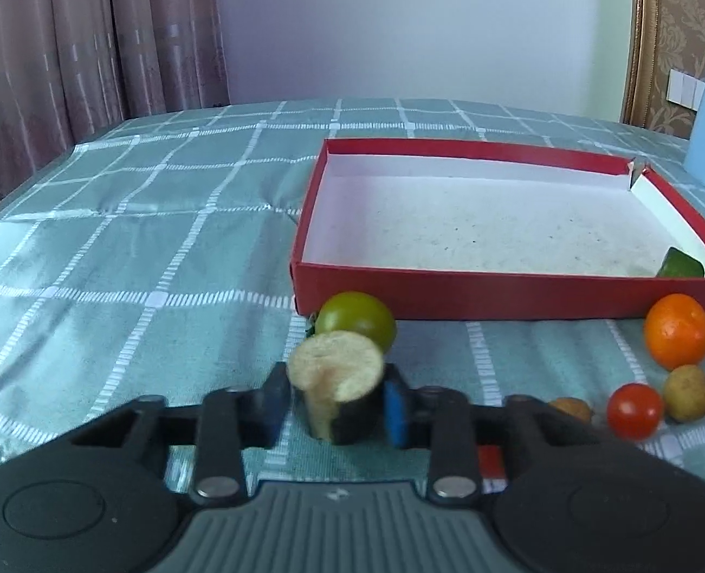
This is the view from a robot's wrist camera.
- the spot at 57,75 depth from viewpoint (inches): 23
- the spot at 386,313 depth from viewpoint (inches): 7
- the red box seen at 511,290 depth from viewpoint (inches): 7
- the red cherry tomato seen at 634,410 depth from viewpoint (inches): 5
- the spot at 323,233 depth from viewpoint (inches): 11
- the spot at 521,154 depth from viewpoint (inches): 13
